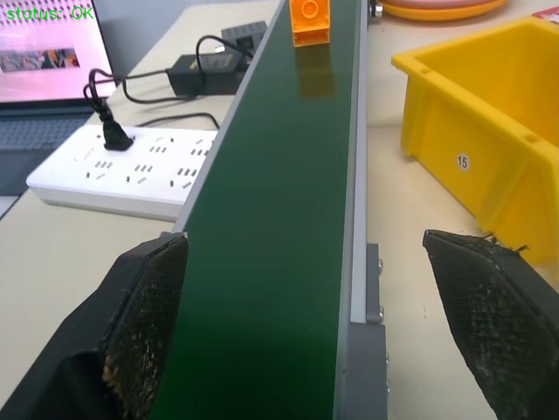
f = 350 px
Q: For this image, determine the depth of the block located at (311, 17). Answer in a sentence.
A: Relative to the camera, the block located at (311, 17) sits at a depth of 28 centimetres.
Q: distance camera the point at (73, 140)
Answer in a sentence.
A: Looking through the camera, the point at (73, 140) is about 33 centimetres away.
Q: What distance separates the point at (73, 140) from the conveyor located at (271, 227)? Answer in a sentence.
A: Taking depth into account, the point at (73, 140) and the conveyor located at (271, 227) are 27 centimetres apart.
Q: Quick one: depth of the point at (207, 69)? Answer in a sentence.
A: The range from the camera to the point at (207, 69) is 39 centimetres.
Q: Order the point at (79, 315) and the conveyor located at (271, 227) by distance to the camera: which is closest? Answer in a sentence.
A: Between the point at (79, 315) and the conveyor located at (271, 227), the one that comes first in depth is the point at (79, 315).
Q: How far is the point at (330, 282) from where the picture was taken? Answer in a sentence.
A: The point at (330, 282) is at a depth of 14 centimetres.
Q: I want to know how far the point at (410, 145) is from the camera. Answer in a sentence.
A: The depth of the point at (410, 145) is 27 centimetres.
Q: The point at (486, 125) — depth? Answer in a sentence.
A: From the lens, the point at (486, 125) is about 19 centimetres away.
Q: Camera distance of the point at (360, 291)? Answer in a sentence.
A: The range from the camera to the point at (360, 291) is 14 centimetres.
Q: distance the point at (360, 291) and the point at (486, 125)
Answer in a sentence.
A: From the point at (360, 291) to the point at (486, 125) it is 12 centimetres.
